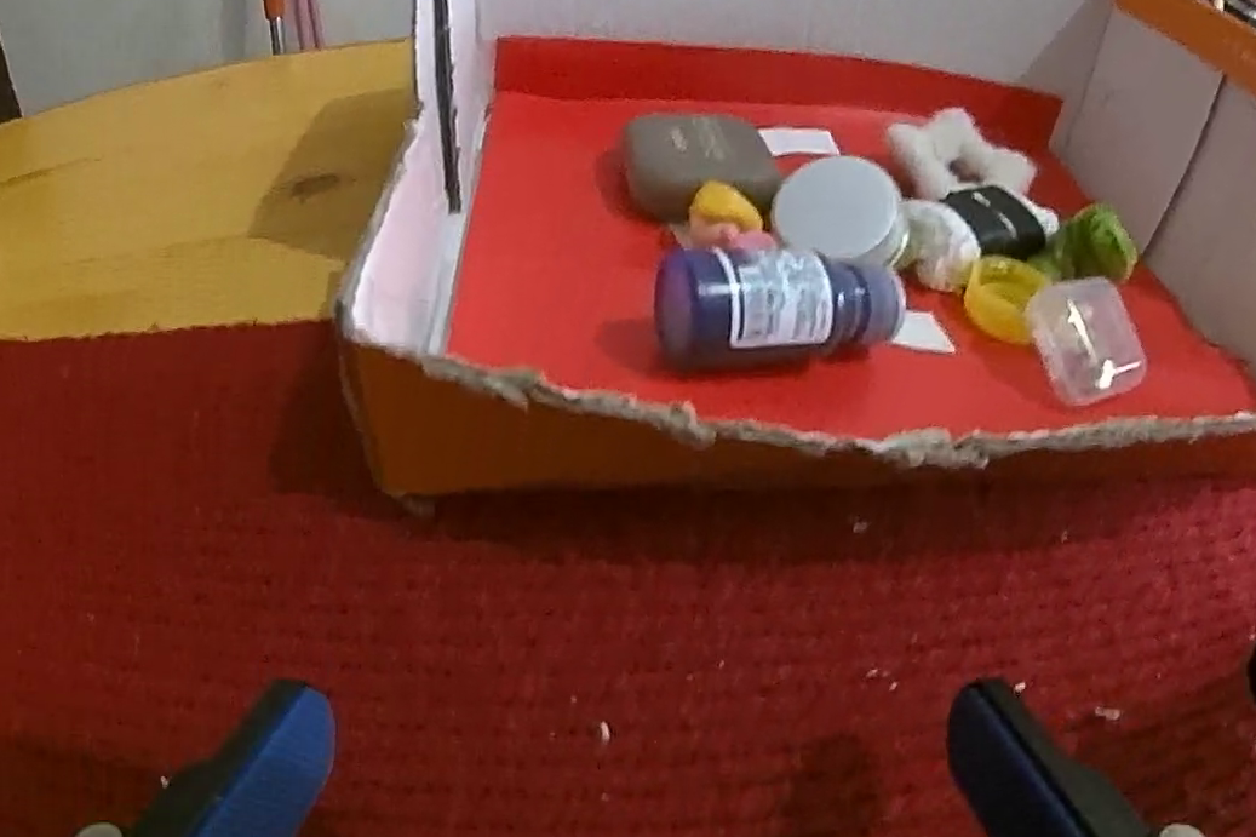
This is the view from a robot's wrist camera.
Prompt: In a left-right mirrored copy of the photo, which side of the green fuzzy ball is the purple bottle seen at 766,307 on, left or right?
Response: right

Prompt: With image x growing to the right, if the target is the purple bottle seen at 766,307 and the gripper is at the green fuzzy ball, is the error (target x minus gripper x) negative or positive?
Response: negative

Prompt: Suppose you stand behind the camera facing the same way. Which shoulder, left or right, is the grey-lidded jar farther from?
Response: left

